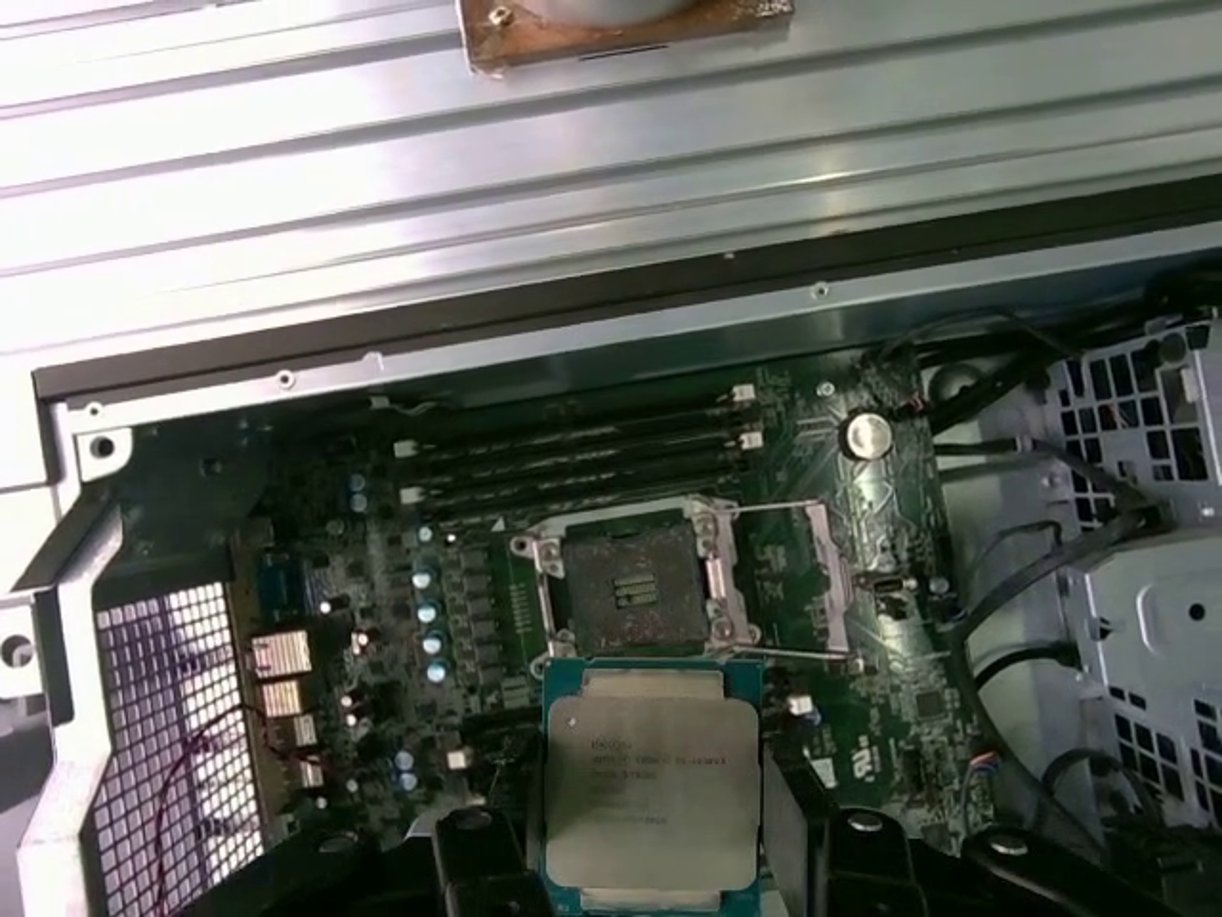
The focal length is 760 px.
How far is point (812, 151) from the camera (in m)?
0.36
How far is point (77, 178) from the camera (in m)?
0.37
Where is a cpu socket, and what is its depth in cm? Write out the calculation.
Position in the image: (638, 574)
Endpoints: (539, 599), (733, 567)
Apparent size = √((733 − 539)² + (599 − 567)²) = 197 px
Actual size ≈ 8.6 cm
Depth = focal length × actual size / apparent size = 760 × 8.6 / 197 = 33.2 cm
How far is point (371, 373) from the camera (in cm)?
19.2
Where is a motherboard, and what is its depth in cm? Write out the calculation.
Position in the image: (447, 549)
Endpoints: (250, 659), (956, 596)
Apparent size = √((956 − 250)² + (659 − 596)²) = 709 px
Actual size ≈ 30.4 cm
Depth = focal length × actual size / apparent size = 760 × 30.4 / 709 = 32.6 cm
